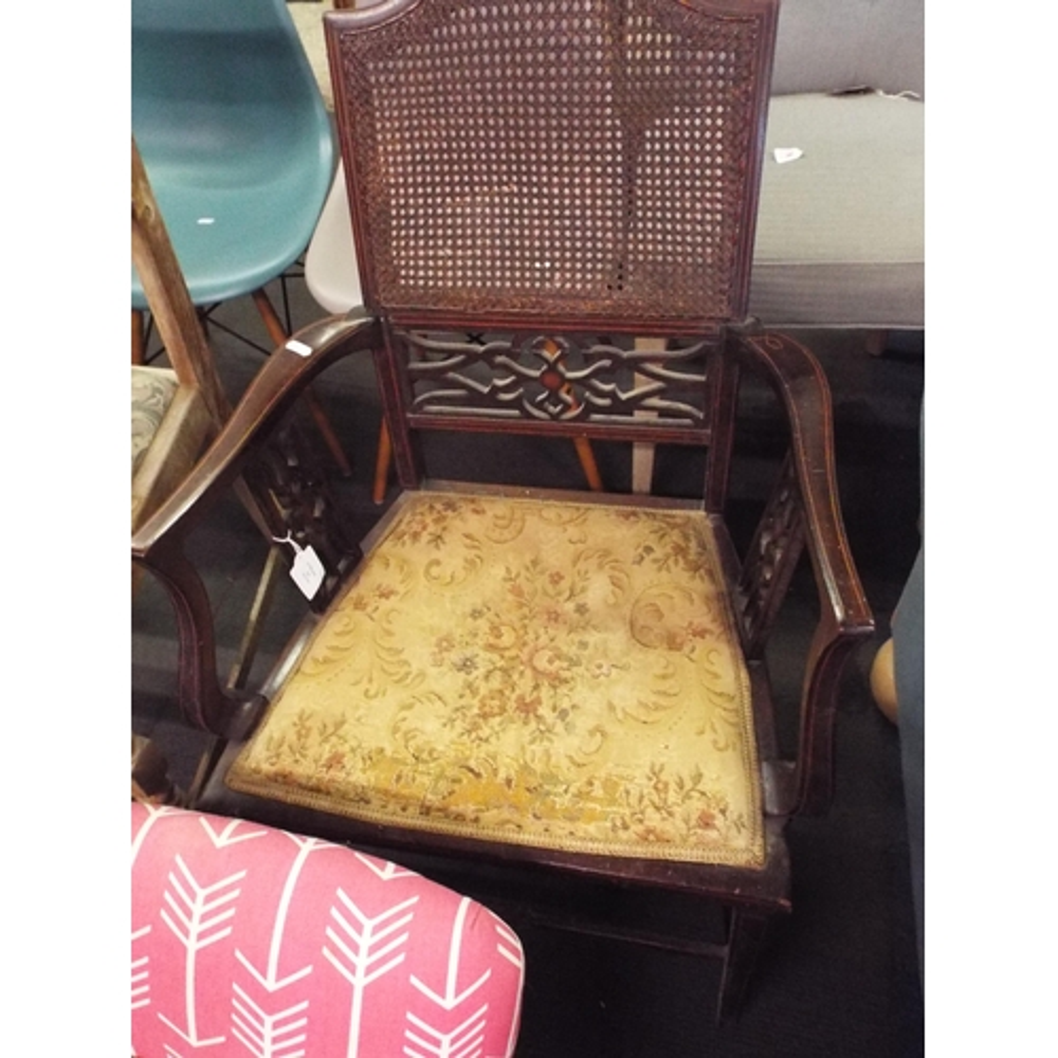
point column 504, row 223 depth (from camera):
1.27 meters.
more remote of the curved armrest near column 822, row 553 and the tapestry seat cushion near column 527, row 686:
The tapestry seat cushion.
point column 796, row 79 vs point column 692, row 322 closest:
Point column 692, row 322.
